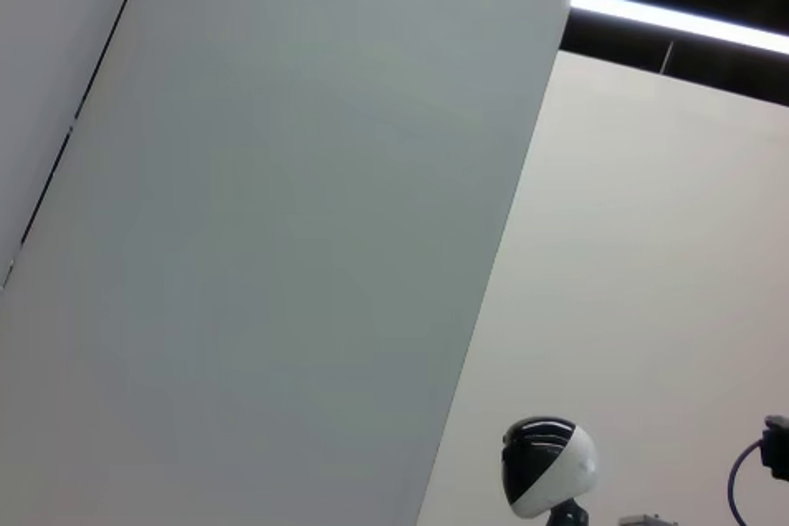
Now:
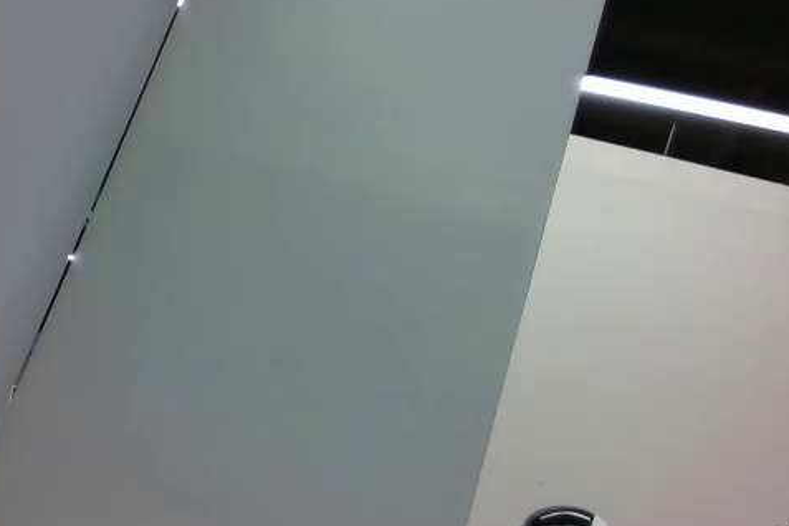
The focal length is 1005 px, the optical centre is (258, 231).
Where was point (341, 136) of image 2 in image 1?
[328, 43]
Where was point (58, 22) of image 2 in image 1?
out of view
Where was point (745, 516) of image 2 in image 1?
[725, 431]
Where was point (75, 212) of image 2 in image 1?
[59, 118]
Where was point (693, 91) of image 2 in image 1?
[693, 9]
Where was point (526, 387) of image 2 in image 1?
[515, 304]
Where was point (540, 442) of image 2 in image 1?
[526, 357]
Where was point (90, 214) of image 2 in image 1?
[73, 122]
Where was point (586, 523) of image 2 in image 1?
[567, 433]
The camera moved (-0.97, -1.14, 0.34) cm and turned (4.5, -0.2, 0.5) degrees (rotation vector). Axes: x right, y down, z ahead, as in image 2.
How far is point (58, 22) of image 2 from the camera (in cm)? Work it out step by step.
Same point in image 1: out of view, so can't triangulate
Depth ≈ 73.9 cm
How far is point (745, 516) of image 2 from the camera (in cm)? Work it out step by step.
Same point in image 1: (725, 431)
Lens distortion: small
Without the rotation = (725, 431) rotated by (-4.5, 0.2, -0.5) degrees = (740, 511)
Parallax in x = 740 - 745 = -5 px, too small to triangulate
Depth ≈ 279.9 cm
